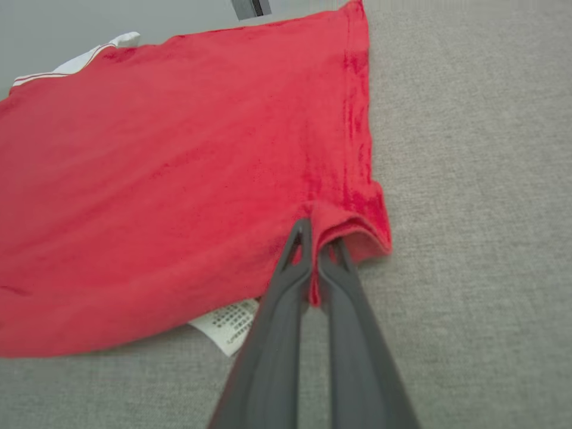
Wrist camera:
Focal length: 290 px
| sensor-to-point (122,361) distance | 14.7 cm. |
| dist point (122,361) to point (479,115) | 23.3 cm. |
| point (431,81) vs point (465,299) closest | Point (465,299). |
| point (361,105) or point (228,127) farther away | Point (228,127). |
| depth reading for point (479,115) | 16.0 cm. |
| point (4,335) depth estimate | 16.8 cm. |
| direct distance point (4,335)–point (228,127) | 17.6 cm. |
